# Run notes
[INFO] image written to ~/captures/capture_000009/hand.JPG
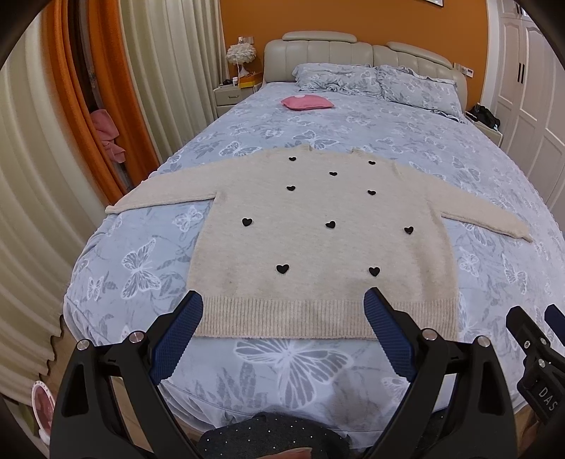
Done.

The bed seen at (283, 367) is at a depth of 23.8 centimeters.
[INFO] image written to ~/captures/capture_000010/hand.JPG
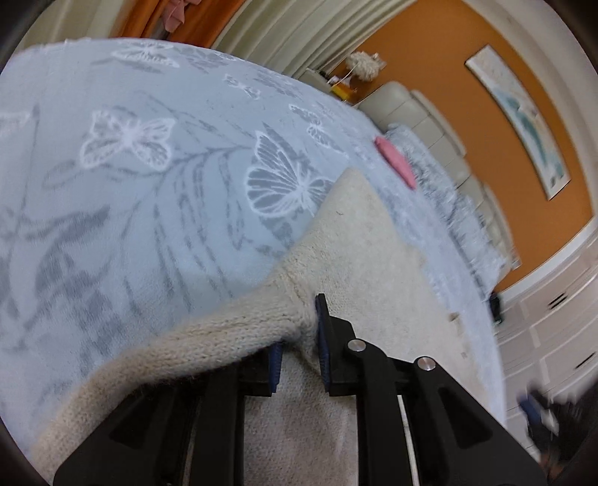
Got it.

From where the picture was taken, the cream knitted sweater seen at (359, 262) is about 19.7 centimeters away.
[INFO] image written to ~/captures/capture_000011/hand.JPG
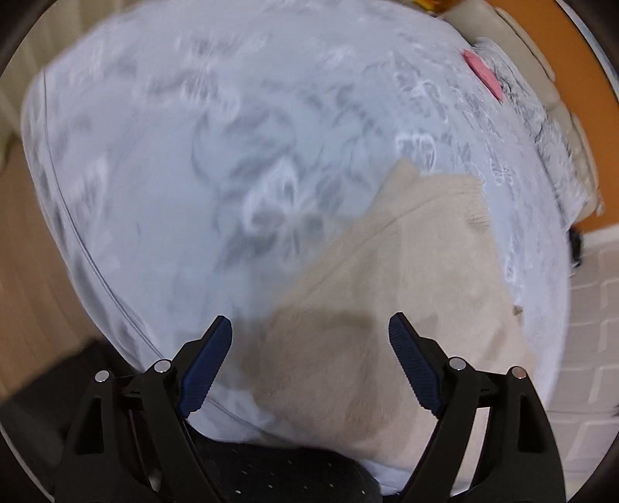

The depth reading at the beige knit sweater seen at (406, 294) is 16.9 centimeters.
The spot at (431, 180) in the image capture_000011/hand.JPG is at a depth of 20.8 centimeters.
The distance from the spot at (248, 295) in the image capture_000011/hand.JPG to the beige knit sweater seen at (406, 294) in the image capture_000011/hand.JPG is 11.5 centimeters.
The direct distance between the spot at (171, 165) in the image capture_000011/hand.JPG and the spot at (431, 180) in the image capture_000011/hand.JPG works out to 22.5 centimeters.
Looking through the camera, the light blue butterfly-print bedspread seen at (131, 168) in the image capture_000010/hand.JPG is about 9.3 centimeters away.
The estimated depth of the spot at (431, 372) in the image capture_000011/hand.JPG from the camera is 6.7 centimeters.
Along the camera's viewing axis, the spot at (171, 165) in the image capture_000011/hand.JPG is 12.6 centimeters out.
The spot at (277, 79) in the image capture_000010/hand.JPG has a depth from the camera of 40.0 centimeters.
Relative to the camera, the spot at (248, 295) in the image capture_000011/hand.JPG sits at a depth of 13.4 centimeters.
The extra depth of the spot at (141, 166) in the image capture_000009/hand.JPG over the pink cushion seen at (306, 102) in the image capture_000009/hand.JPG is 27.2 centimeters.
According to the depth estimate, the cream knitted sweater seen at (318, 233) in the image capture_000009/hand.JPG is 38.6 centimeters from the camera.
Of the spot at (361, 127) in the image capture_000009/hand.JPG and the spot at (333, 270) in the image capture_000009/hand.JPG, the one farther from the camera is the spot at (361, 127) in the image capture_000009/hand.JPG.
